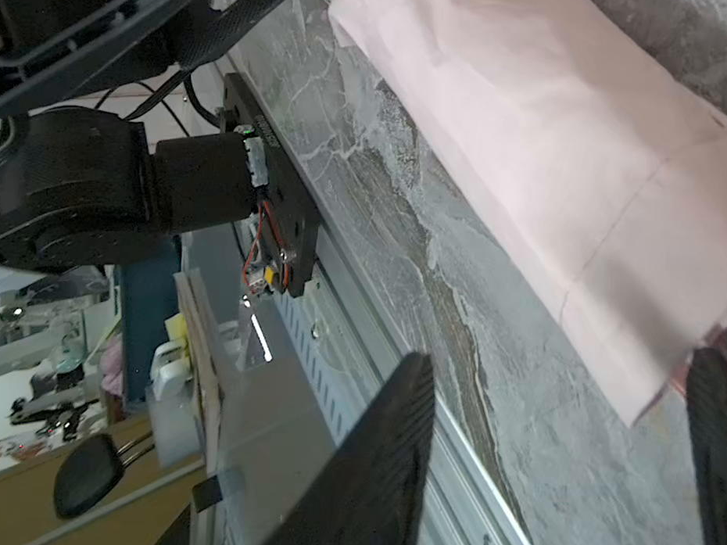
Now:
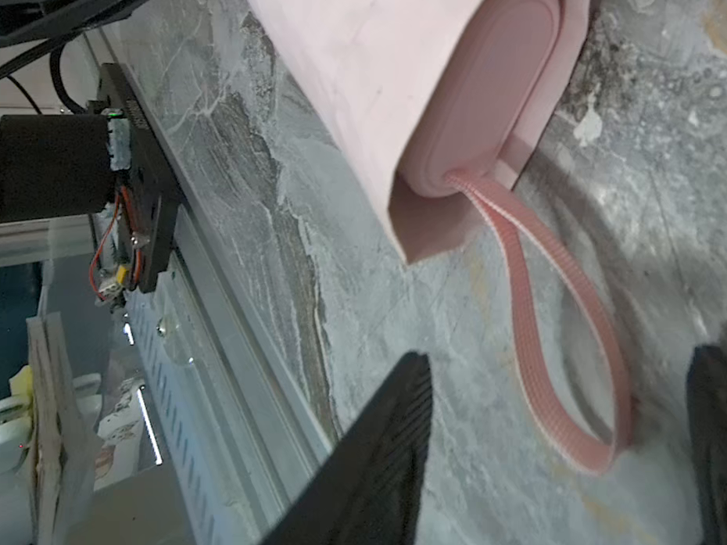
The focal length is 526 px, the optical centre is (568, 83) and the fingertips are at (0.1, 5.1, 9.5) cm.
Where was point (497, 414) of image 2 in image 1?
[679, 536]
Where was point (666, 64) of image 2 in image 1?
out of view
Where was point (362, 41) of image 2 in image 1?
[596, 271]
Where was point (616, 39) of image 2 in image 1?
out of view
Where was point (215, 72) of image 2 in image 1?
[349, 121]
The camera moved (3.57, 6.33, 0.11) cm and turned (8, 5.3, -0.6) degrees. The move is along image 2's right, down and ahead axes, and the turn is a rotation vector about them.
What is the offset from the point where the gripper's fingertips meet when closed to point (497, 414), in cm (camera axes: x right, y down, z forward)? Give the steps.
In image 1: (679, 536)
Lens distortion: small
Without the rotation = (679, 536) rotated by (-8, -5.3, 0.6) degrees = (636, 674)
Disparity in y = 674 - 414 = 260 px
Pixels from centre = 674 - 83 = 591 px
Depth = (focal length * move down - pixels from centre * move ahead) / disparity = (526 * 6.33 - 591 * 0.11) / 260 = (3329.58 - 65.01) / 260 = 3264.57 / 260 = 12.6 cm
Right of the camera: about -1.7 cm
Down from the camera: about 7.4 cm
From the fingertips = (right, down, depth) - fingertips = (-1.7, 7.4, 12.6) - (0.1, 5.1, 9.5) = (-1.8, 2.3, 3.1) cm
Between the fingers? no
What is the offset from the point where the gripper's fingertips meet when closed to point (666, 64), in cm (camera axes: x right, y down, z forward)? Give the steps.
In image 1: out of view, so can't triangulate
Depth by eye: about 10.7 cm
Right of the camera = (x - centre x) * depth / focal length = (666 - 568) * 10.7 / 526 = 2.0 cm
Down from the camera = (y - centre y) * depth / focal length = (64 - 83) * 10.7 / 526 = -0.4 cm
From the fingertips = (right, down, depth) - fingertips = (2.0, -0.4, 10.7) - (0.1, 5.1, 9.5) = (1.9, -5.5, 1.2) cm
Between the fingers? no
